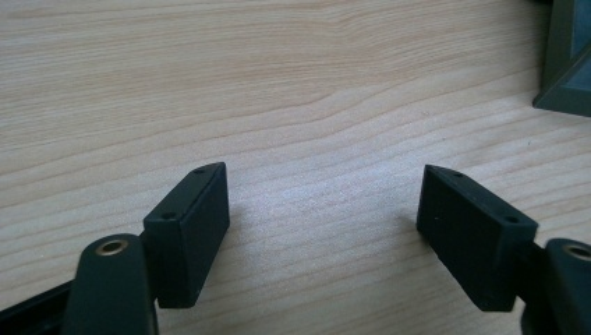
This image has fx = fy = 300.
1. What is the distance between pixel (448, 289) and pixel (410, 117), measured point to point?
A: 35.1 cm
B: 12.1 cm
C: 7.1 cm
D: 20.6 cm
C
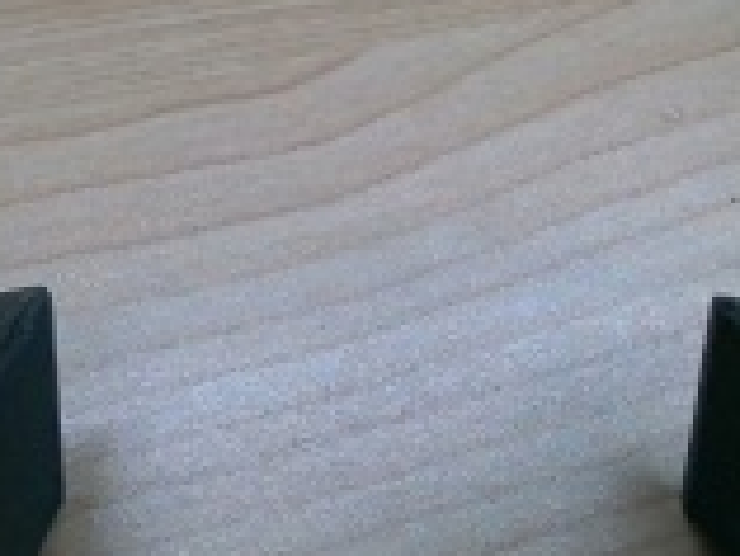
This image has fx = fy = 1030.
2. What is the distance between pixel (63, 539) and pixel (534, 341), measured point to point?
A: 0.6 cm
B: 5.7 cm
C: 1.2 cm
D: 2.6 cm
B
